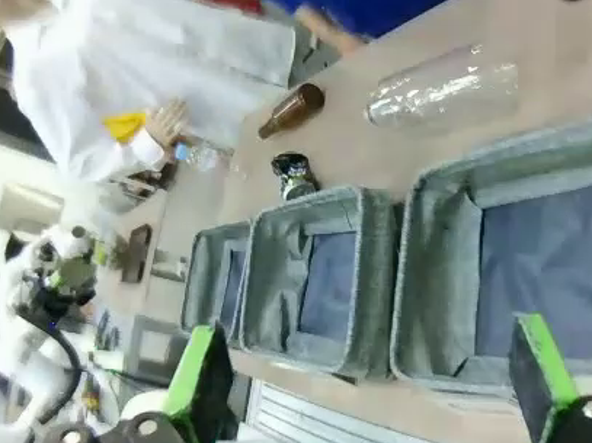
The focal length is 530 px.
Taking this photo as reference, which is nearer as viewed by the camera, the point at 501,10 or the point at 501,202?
the point at 501,202

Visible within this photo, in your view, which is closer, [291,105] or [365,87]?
[365,87]

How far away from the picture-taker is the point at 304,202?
2.358 feet

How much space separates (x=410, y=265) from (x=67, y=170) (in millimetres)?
1014

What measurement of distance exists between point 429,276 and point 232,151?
96.4 cm

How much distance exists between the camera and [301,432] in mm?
997

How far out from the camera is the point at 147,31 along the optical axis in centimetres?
122.2

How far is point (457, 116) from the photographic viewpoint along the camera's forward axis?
63.1 centimetres

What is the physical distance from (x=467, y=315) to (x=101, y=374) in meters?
2.285

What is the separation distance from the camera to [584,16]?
0.485 metres

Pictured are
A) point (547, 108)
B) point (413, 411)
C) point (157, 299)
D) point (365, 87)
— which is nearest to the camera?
point (547, 108)

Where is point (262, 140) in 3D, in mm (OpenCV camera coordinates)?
(-76, -181, 1169)

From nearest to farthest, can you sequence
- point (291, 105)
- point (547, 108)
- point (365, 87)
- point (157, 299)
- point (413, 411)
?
point (547, 108)
point (413, 411)
point (365, 87)
point (291, 105)
point (157, 299)

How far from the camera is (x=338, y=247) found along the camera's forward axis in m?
0.782

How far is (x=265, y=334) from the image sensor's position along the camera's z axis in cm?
81.3

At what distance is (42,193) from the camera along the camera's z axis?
18.245 ft

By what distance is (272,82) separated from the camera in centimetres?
137.4

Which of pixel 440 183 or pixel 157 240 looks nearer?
pixel 440 183

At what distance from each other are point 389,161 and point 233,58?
739mm

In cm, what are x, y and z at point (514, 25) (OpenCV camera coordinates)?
(26.6, -24.3, 58.0)

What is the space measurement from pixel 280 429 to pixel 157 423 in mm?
1054

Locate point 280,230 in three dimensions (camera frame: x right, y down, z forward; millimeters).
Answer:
(-26, 14, 851)

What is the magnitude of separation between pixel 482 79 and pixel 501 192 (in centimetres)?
16.8
